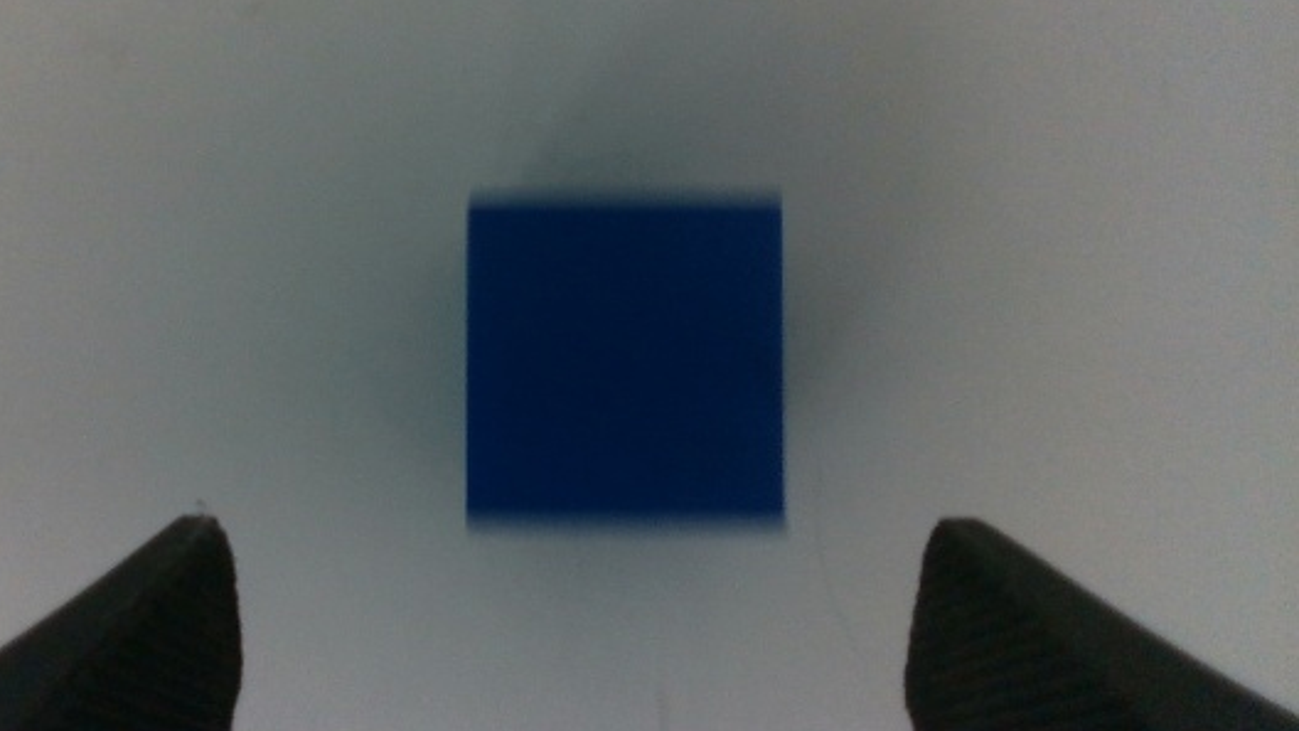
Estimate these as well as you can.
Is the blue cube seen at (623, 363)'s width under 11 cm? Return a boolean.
True
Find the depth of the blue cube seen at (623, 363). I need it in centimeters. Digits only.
17.2
